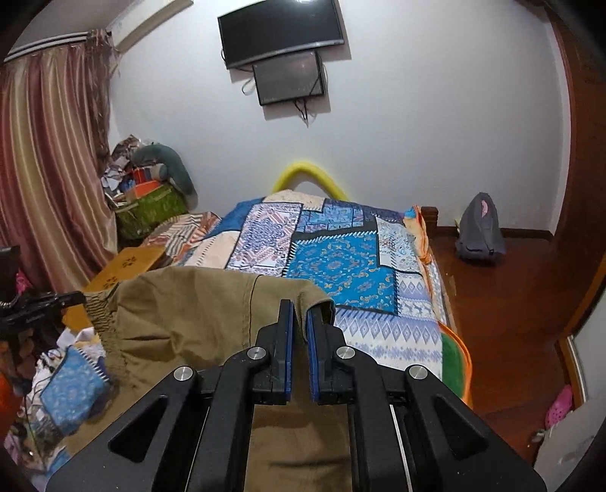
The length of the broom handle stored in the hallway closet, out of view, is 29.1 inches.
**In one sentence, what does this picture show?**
A robot-style gripper holds up an olive-khaki garment in front of a bed with a patchwork-patterned cover, in a room with striped curtains, wall-mounted screens and a reddish-brown floor.

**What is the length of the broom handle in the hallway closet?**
29.1 inches

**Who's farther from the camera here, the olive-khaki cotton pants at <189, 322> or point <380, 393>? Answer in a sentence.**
Measured from the camera, the farther of the olive-khaki cotton pants at <189, 322> and point <380, 393> is the olive-khaki cotton pants at <189, 322>.

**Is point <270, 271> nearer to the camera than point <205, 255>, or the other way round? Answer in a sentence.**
Between point <205, 255> and point <270, 271>, the one more in the foreground is point <270, 271>.

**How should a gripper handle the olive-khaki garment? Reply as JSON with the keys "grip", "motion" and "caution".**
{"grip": "pinch the fabric firmly between the fingertips", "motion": "lift and move it slowly so the cloth hangs freely", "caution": "avoid pulling hard, which could stretch or tear the fabric"}

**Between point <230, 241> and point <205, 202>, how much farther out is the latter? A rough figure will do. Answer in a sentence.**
In this image, point <205, 202> is behind point <230, 241> by roughly 107 centimeters.

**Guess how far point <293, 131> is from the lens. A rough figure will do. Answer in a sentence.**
From the viewpoint of this photo, point <293, 131> is 133 centimeters away.

